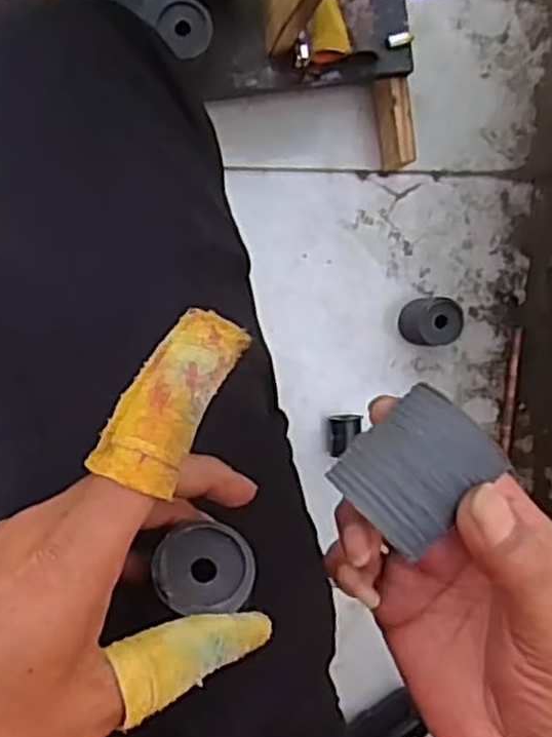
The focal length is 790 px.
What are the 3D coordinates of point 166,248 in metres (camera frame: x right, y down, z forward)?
(-0.052, -0.057, 0.374)

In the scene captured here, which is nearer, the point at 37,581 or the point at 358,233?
the point at 37,581

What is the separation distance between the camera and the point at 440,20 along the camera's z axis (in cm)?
76.0

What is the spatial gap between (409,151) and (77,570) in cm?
56.0

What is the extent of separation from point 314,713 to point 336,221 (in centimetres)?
46.3

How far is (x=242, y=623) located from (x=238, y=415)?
125 mm

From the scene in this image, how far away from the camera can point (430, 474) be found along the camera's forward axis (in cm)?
26.6

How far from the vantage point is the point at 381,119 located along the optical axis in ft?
2.410

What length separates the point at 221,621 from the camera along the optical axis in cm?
30.1

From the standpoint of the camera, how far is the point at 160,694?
278 millimetres

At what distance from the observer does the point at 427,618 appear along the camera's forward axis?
1.142ft

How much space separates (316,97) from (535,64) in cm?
21.7

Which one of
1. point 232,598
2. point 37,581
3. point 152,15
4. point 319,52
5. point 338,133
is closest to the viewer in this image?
point 37,581

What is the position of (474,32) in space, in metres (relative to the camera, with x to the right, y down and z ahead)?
(0.183, -0.312, 0.766)

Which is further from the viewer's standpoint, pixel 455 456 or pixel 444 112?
pixel 444 112

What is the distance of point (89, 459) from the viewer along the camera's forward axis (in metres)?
0.269

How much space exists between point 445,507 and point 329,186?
525 millimetres

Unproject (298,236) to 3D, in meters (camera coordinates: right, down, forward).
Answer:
(0.019, -0.122, 0.743)

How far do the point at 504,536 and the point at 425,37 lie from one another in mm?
618

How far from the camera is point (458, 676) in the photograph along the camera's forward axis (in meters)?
0.335

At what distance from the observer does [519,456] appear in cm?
80.7

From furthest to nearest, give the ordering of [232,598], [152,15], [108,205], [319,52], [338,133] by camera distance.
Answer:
[338,133], [319,52], [152,15], [108,205], [232,598]
